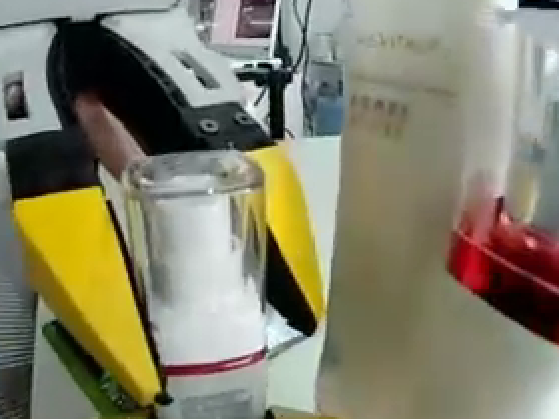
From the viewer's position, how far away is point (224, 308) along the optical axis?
0.082 metres

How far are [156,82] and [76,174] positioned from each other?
4.8cm

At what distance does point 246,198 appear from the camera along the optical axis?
0.080 meters

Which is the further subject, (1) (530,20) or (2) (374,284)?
(2) (374,284)

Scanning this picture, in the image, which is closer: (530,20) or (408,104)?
(530,20)

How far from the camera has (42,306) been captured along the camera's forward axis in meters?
0.248

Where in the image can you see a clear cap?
(548, 286)

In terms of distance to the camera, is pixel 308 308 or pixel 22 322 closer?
pixel 308 308

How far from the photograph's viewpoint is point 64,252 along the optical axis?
0.076 metres

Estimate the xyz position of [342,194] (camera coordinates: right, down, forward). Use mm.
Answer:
(18, -4, 121)

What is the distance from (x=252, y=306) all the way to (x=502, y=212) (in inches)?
2.10

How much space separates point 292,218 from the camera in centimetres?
10.5

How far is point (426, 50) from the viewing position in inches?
3.42

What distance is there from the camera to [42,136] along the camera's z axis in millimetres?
90

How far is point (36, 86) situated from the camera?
10.2 cm

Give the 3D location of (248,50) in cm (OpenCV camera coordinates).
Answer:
(-5.0, -29.2, 73.6)

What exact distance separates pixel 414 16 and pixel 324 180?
1.380ft

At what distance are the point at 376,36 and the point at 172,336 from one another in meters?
0.087

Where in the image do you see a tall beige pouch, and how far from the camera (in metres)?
(428, 146), 0.090 metres
